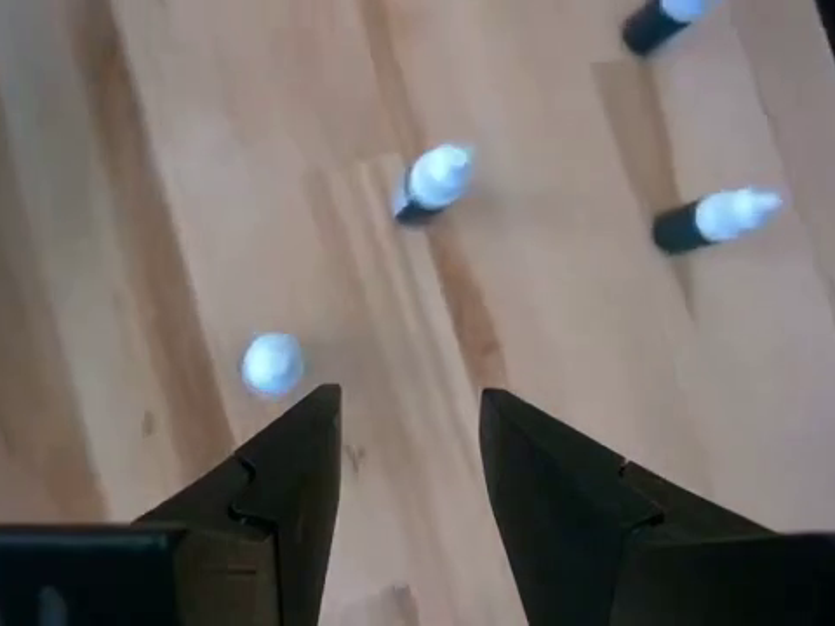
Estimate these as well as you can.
Q1. Calculate the tool-frame translation, excluding approach, that aligns the gripper with the white-capped bottle at <439, 176>.
A1. right: 0.011 meters; up: 0.037 meters

Q2. Measured only along the gripper's pointing direction, how far away from the fingertips is the white cap at <272, 367>?
A2. 0.047 meters

Q3. How far ahead of the fingertips is the white-capped bottle at <439, 176>, measured along the gripper's pointing direction?
A3. 0.082 meters

